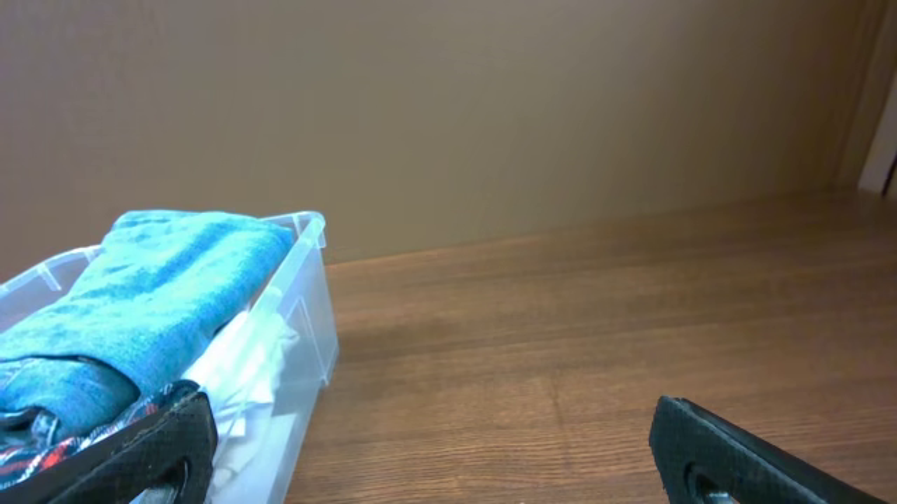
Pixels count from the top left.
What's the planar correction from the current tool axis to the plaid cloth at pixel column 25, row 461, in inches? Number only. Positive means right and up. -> (-7.9, -4.3)
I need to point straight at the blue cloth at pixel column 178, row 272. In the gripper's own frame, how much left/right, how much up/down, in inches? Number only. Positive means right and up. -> (-8.3, -3.7)
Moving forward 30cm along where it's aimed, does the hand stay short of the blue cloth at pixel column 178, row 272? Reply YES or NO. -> NO
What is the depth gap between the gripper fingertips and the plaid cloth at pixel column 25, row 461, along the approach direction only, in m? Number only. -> 0.081
